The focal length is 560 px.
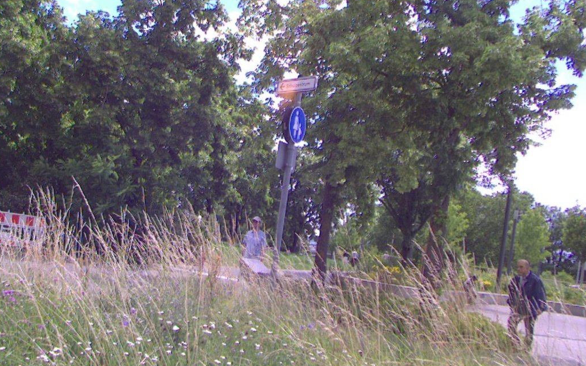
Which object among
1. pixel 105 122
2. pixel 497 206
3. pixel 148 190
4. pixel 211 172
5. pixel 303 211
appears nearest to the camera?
pixel 105 122

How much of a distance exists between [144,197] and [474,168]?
33.3 ft

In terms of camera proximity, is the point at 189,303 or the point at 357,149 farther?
the point at 357,149

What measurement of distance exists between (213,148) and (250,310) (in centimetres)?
1383

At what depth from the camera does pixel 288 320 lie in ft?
17.3

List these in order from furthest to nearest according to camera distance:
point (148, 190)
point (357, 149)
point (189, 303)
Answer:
point (148, 190)
point (357, 149)
point (189, 303)

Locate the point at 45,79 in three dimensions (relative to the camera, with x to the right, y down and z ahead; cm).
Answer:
(-766, -314, 1681)

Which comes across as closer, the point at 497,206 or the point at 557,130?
the point at 557,130

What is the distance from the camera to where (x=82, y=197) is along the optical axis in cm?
1682

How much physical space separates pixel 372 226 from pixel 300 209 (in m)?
30.0

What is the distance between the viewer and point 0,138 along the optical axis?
18.2m

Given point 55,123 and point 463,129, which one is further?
point 55,123

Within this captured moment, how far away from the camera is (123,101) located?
17421 mm

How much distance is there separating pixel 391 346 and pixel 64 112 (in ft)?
45.3

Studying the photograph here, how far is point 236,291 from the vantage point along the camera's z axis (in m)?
5.53

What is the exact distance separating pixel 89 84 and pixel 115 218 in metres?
3.93

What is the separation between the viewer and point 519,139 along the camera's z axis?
14.0 m

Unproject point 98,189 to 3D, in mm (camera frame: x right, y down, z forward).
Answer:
(-6024, 165, 16843)

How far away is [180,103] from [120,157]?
313cm

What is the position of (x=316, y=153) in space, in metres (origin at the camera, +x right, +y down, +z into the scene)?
(0.45, -0.58, 12.34)

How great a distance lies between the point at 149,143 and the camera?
17151 mm

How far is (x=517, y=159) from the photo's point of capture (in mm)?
13548

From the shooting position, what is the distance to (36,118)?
16.3 meters
